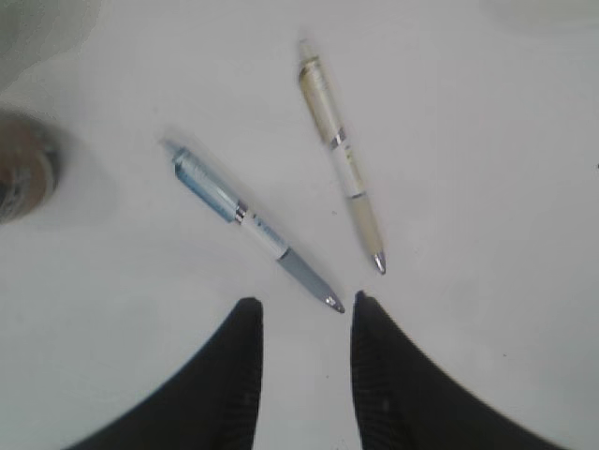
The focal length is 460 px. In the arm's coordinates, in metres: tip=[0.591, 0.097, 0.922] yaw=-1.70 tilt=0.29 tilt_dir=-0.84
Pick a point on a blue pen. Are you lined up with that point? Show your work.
Blue pen: pixel (253, 226)
Spot straight below the gripper: (255, 224)
Error right in the picture ≈ -0.002 m
Error up in the picture ≈ -0.001 m
Picture right, in the arm's axes = (cos(yaw), sin(yaw)) = (cos(-1.70), sin(-1.70)) = (-0.129, -0.992)
Picture up, in the arm's axes = (-sin(yaw), cos(yaw)) = (0.992, -0.129)
Move = error right · picture right + error up · picture up = -0.002 · (-0.129, -0.992) + (-0.001) · (0.992, -0.129) = (-0.001, 0.002) m
New position = tip + move = (0.591, 0.097) + (-0.001, 0.002) = (0.590, 0.099) m
Distance to move = √((-0.001)² + 0.002²) = 0.002 m
Lined up (within 0.02 m)? 0.002 < 0.02, so yes
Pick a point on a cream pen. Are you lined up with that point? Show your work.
Cream pen: pixel (340, 156)
Spot straight below the gripper: (255, 224)
Error right in the picture ≈ 0.050 m
Error up in the picture ≈ 0.040 m
Picture right, in the arm's axes = (cos(yaw), sin(yaw)) = (cos(-1.70), sin(-1.70)) = (-0.129, -0.992)
Picture up, in the arm's axes = (-sin(yaw), cos(yaw)) = (0.992, -0.129)
Move = error right · picture right + error up · picture up = 0.050 · (-0.129, -0.992) + 0.040 · (0.992, -0.129) = (0.033, -0.055) m
New position = tip + move = (0.591, 0.097) + (0.033, -0.055) = (0.624, 0.042) m
Distance to move = √(0.033² + (-0.055)²) = 0.064 m
Lined up (within 0.02 m)? 0.064 ≥ 0.02, so no
